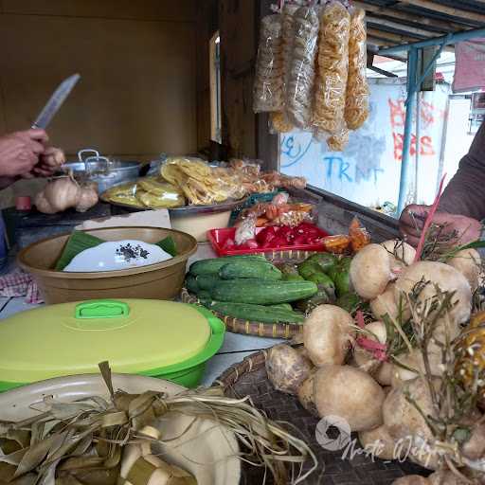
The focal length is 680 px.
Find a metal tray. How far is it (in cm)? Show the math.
Pixel: (185, 208)
Edges: (99, 197), (242, 205)
Apparent size = sqrt((242 - 99)**2 + (205 - 197)**2) = 143 px
Real size ~ 36.2 cm
Depth = focal length * real size / apparent size = 680 * 36.2 / 143 = 172.1 cm
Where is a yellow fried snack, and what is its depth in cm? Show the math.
Pixel: (332, 68)
Edges: (328, 132), (336, 2)
Apparent size = sqrt((336 - 328)**2 + (132 - 2)**2) = 130 px
Real size ~ 32.5 cm
Depth = focal length * real size / apparent size = 680 * 32.5 / 130 = 170.0 cm
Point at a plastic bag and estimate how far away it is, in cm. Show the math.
Pixel: (302, 66)
Edges: (297, 126), (308, 7)
Apparent size = sqrt((308 - 297)**2 + (126 - 7)**2) = 120 px
Real size ~ 30.4 cm
Depth = focal length * real size / apparent size = 680 * 30.4 / 120 = 172.3 cm
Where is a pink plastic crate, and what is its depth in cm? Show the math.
Pixel: (231, 232)
Edges: (209, 241), (324, 247)
Apparent size = sqrt((324 - 209)**2 + (247 - 241)**2) = 115 px
Real size ~ 29.0 cm
Depth = focal length * real size / apparent size = 680 * 29.0 / 115 = 171.5 cm
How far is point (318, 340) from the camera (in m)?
1.07
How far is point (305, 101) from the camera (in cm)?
176.8
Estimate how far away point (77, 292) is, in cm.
126.7
